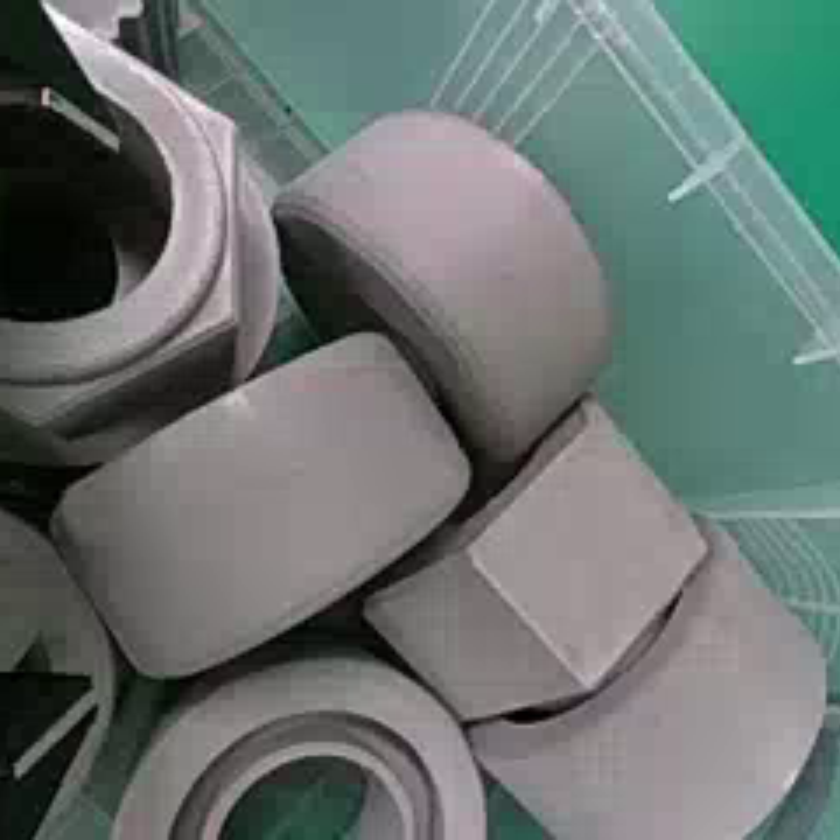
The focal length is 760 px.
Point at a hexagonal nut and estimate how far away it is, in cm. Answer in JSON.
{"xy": [516, 621], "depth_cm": 18.7}
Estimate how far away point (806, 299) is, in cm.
16.3
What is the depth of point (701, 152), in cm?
15.6
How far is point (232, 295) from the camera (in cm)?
16.4
